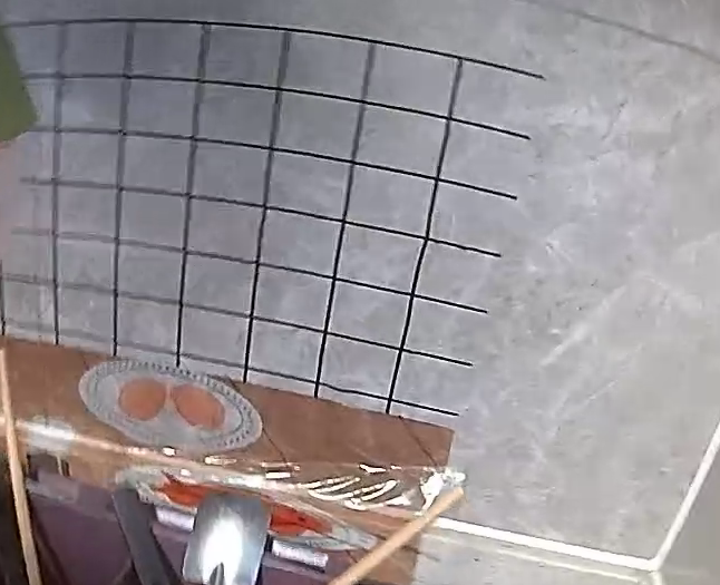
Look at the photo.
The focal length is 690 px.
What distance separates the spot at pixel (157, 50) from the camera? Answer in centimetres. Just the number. 32.9
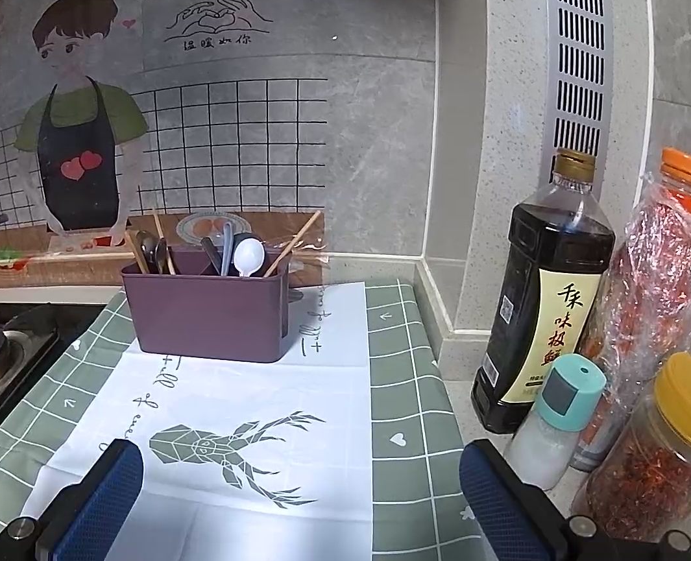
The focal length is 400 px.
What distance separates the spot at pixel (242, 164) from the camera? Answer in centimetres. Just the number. 53.8
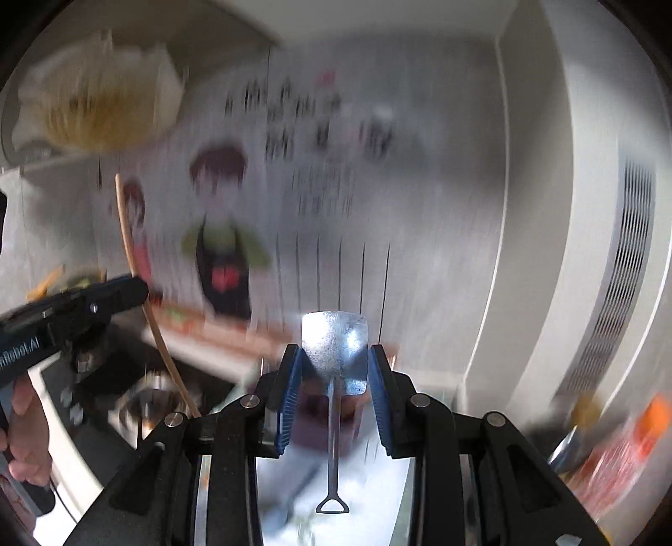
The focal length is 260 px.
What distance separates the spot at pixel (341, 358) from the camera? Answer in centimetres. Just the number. 11.8
